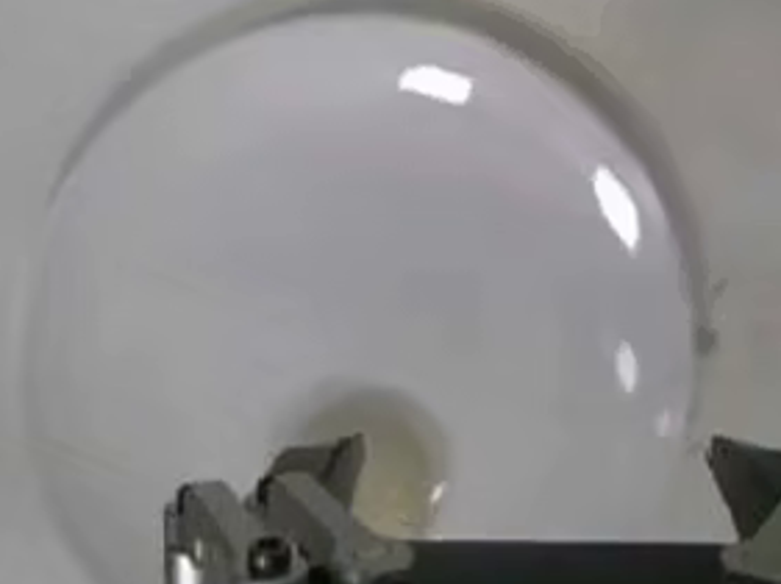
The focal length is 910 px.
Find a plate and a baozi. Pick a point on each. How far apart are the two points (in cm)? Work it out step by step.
Plate: at (373, 223), depth ≈ 42.6 cm
Baozi: at (387, 454), depth ≈ 42.9 cm
Offset in the image plane ≈ 10.9 cm
Depth offset = 42.9 − 42.6 = 0.3 cm
Total distance = √(offset in the image plane² + depth offset²) = √(10.9² + 0.3²) = 10.9 cm
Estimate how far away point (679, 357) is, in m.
0.442
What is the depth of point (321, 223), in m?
0.421
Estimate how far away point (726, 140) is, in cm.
45.8
